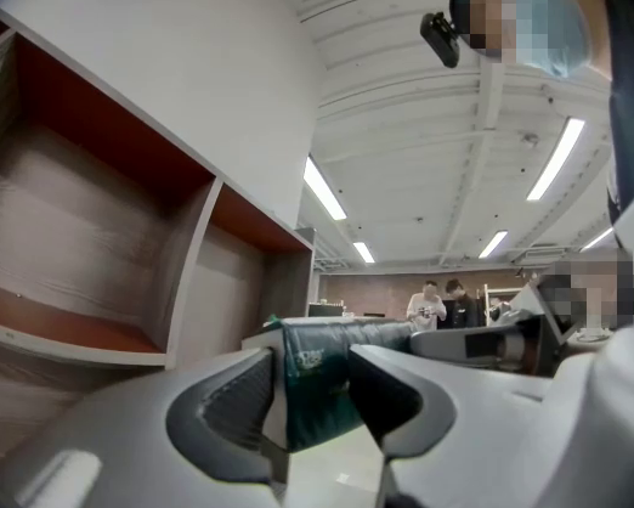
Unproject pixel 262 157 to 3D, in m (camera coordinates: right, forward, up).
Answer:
(-0.148, 0.465, 0.271)

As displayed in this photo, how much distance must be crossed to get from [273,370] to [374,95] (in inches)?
78.62

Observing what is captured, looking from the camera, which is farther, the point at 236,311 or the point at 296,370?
the point at 236,311

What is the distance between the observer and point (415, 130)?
5.077 ft

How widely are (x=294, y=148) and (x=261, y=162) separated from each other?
0.737ft

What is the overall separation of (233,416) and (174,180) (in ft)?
0.89

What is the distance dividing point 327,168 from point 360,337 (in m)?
2.43

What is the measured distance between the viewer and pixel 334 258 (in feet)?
15.13

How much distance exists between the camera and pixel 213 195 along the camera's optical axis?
0.632ft

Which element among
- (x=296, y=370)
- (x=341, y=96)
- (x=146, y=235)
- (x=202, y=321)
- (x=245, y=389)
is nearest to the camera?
(x=245, y=389)

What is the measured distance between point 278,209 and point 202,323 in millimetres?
362

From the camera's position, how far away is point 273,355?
90 mm

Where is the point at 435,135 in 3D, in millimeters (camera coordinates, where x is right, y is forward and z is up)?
(1209, 1505, 1205)

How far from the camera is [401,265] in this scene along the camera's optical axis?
4598 millimetres

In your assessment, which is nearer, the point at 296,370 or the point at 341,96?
the point at 296,370

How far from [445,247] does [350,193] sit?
262.4 centimetres

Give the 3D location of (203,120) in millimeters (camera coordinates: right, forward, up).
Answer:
(-233, 294, 280)

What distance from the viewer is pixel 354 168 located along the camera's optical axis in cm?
219.2

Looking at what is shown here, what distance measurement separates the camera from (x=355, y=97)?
1.37 metres

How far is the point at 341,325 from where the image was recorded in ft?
0.34

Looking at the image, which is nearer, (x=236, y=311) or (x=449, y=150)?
(x=236, y=311)

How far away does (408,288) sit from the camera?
453.0cm

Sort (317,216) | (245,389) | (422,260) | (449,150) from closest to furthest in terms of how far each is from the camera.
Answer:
(245,389) < (449,150) < (317,216) < (422,260)
